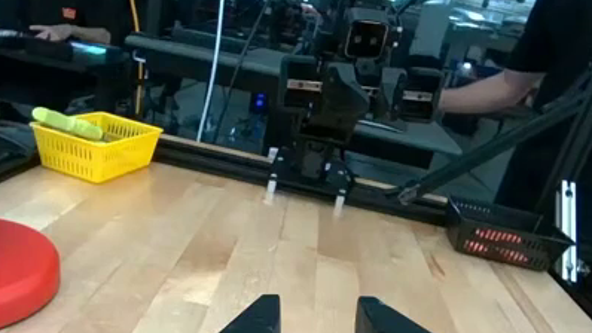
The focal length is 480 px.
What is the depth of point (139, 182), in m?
0.662
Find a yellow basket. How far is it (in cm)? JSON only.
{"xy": [95, 161], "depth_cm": 60.6}
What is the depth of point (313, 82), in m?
0.550
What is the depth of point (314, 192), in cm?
75.0
